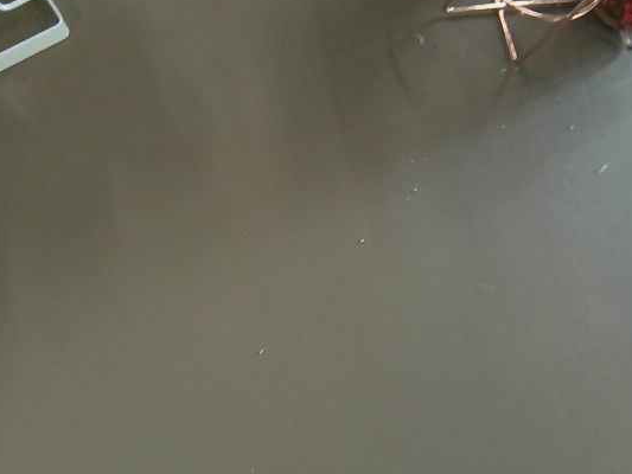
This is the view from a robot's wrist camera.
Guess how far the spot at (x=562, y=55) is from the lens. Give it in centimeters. 38.6 cm
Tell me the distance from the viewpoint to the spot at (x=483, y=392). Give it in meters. 0.338 m
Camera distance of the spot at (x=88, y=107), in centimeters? 33.4 cm
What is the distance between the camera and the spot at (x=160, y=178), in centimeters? 33.3 cm
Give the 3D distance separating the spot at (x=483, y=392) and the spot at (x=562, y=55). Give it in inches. 9.4 in
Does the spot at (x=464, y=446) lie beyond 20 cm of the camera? yes
